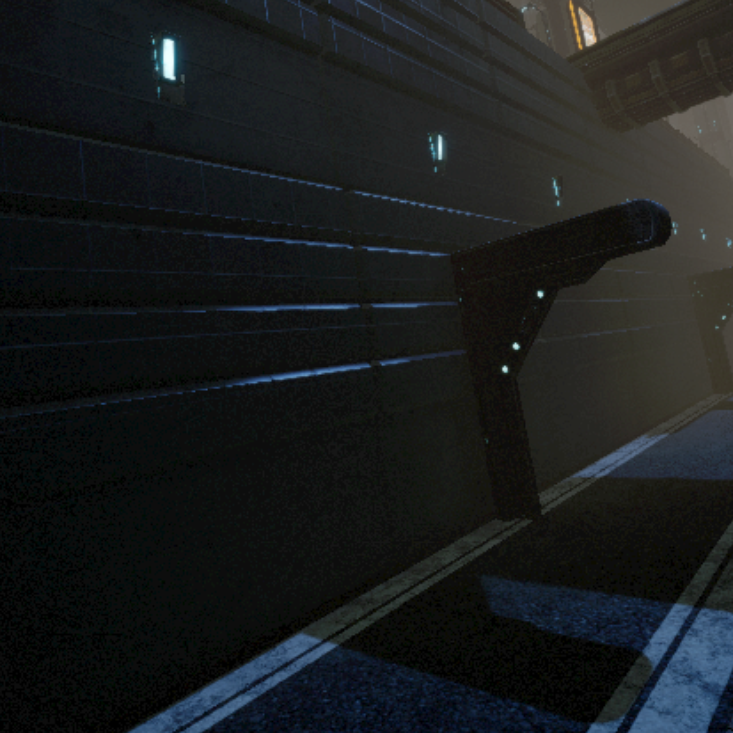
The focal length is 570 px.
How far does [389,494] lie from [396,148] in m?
6.20

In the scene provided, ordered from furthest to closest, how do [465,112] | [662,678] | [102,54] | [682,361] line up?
[682,361], [465,112], [102,54], [662,678]

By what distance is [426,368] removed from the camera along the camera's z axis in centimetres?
986

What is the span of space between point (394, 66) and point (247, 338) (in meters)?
6.59

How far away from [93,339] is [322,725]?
4136 mm

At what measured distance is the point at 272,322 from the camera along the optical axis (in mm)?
7415

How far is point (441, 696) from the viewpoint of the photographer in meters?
5.60

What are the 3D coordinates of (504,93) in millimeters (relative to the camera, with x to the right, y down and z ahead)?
(3473, -6904, 13788)

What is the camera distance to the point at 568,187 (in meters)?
16.6

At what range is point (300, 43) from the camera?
27.9 feet

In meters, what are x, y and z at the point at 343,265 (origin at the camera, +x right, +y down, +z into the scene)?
(-0.37, -1.57, 8.57)

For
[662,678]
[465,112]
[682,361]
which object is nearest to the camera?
[662,678]

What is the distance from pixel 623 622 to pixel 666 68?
17283 millimetres

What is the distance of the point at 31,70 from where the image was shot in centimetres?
553

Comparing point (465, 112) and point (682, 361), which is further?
point (682, 361)

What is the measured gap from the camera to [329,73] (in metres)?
9.17

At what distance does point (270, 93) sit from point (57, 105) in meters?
3.33

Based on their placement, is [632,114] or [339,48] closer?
[339,48]

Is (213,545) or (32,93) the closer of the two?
(32,93)

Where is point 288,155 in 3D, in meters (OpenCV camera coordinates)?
(-1.19, -3.22, 8.24)

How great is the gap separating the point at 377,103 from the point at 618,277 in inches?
440

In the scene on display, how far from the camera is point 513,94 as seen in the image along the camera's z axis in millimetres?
14169

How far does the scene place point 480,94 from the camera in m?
12.8
